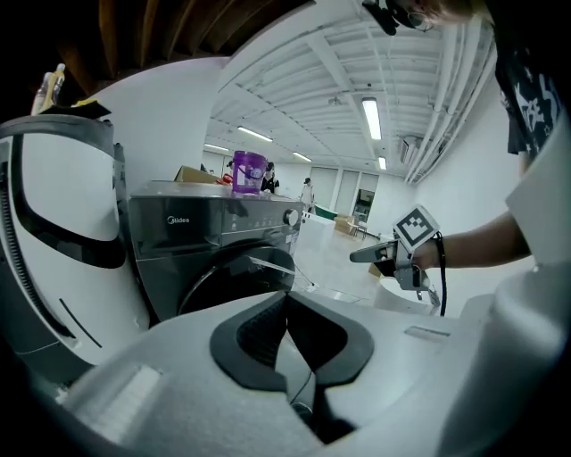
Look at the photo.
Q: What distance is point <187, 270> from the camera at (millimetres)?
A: 283 mm.
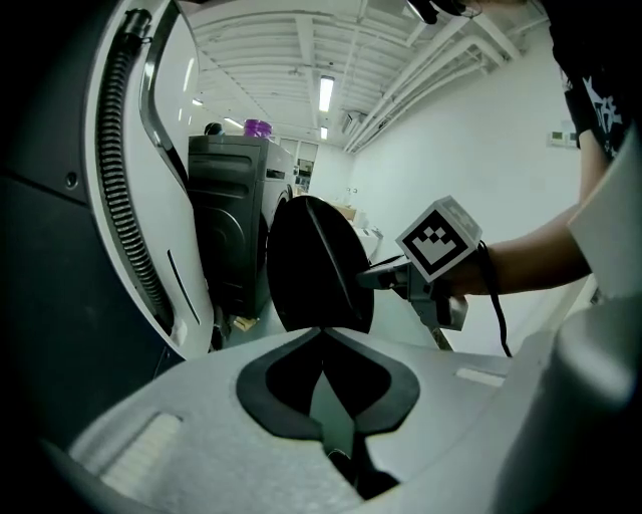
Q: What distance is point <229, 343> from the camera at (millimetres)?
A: 600 mm.
